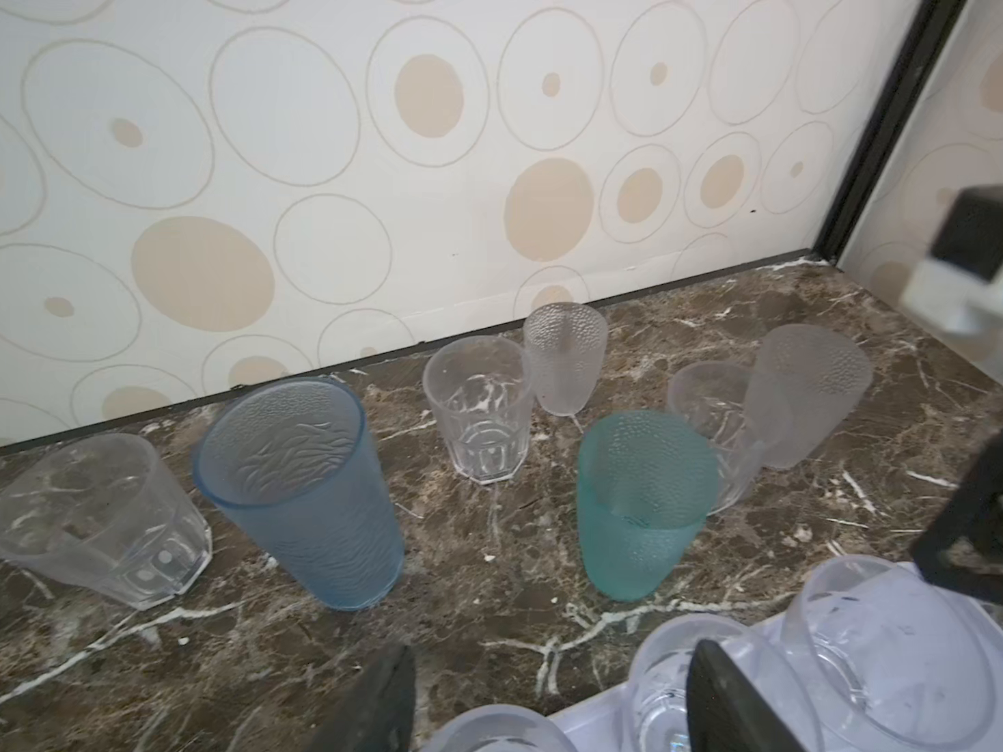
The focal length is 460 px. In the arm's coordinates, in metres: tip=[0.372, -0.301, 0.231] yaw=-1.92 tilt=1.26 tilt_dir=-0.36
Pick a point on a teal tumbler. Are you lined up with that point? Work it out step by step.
Teal tumbler: at (646, 485)
Where the gripper would land if lowered vertically: below the picture
Gap right in the picture: about 0.060 m
Gap up in the picture: about 0.122 m
Picture right, in the arm's axes = (cos(yaw), sin(yaw)) = (cos(-1.92), sin(-1.92)) = (-0.342, -0.940)
Picture up, in the arm's axes = (-sin(yaw), cos(yaw)) = (0.940, -0.342)
Move = gap right * picture right + gap up * picture up = 0.060 * (-0.342, -0.940) + 0.122 * (0.940, -0.342) = (0.094, -0.098) m
Target = tip + move = (0.372, -0.301) + (0.094, -0.098) = (0.466, -0.399) m
Distance to move = sqrt(0.094^2 + (-0.098)^2) = 0.136 m
Lined up (within 0.02 m)? 0.136 >= 0.02, so no
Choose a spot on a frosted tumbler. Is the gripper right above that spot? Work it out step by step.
Frosted tumbler: at (286, 465)
Where the gripper would land if lowered vertically: below the picture
Gap right in the picture: about -0.153 m
Gap up in the picture: about 0.149 m
Picture right, in the arm's axes = (cos(yaw), sin(yaw)) = (cos(-1.92), sin(-1.92)) = (-0.342, -0.940)
Picture up, in the arm's axes = (-sin(yaw), cos(yaw)) = (0.940, -0.342)
Move = gap right * picture right + gap up * picture up = -0.153 * (-0.342, -0.940) + 0.149 * (0.940, -0.342) = (0.192, 0.093) m
Target = tip + move = (0.372, -0.301) + (0.192, 0.093) = (0.564, -0.208) m
Distance to move = sqrt(0.192^2 + 0.093^2) = 0.213 m
Lined up (within 0.02 m)? 0.213 >= 0.02, so no
